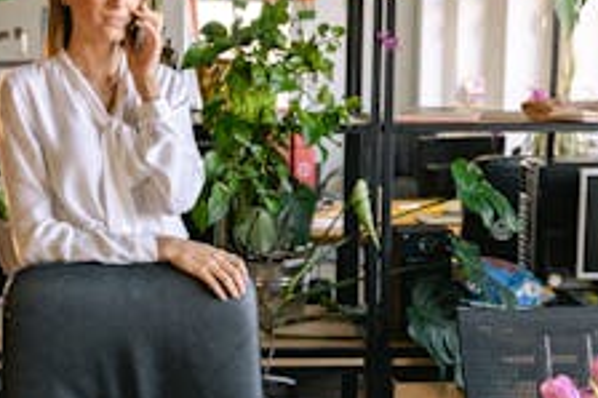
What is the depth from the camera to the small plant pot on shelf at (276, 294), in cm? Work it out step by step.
Edge pixels: (272, 258), (272, 329)
Physical size across the line of sight ~ 18.8 cm
Size in pixels = 329 - 258 = 71 px
Focal length ~ 1270 px
Depth = focal length * physical size / size in pixels = 1270 * 18.8 / 71 = 336.3 cm
